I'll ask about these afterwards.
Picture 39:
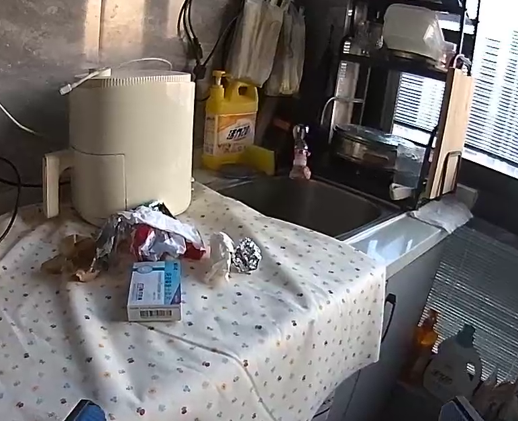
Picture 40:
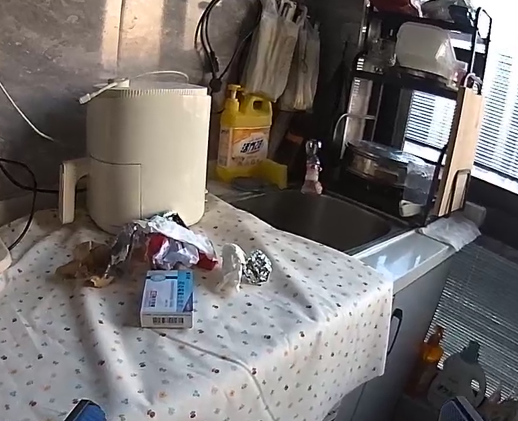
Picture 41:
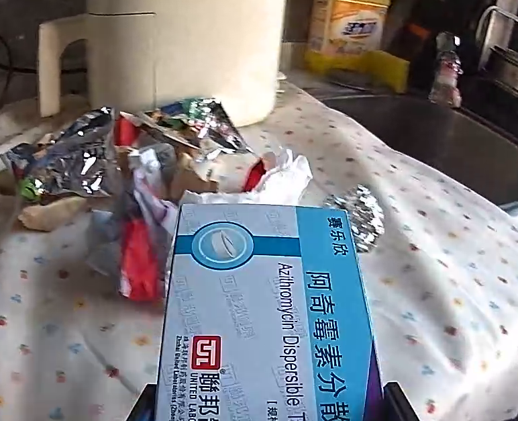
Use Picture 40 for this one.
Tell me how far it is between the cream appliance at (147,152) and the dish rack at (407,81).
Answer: Roughly 25.7 inches.
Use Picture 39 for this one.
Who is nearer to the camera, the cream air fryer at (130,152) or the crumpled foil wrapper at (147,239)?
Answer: The crumpled foil wrapper.
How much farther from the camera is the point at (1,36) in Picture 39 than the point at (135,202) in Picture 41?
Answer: 14.8 inches.
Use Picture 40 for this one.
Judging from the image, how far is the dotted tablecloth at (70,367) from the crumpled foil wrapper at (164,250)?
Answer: Roughly 8.0 inches.
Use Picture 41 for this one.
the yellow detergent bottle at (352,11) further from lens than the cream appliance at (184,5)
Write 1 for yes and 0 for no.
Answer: 1
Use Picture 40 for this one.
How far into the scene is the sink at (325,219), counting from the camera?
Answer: Roughly 41.1 inches.
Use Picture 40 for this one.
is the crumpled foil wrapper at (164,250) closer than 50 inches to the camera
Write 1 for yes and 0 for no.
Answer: 1
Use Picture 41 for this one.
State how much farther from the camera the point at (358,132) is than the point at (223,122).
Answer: Roughly 2.7 inches.
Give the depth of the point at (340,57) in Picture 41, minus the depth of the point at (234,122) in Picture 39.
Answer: -12.9 inches.
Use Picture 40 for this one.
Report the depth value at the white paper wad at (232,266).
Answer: Roughly 22.5 inches.
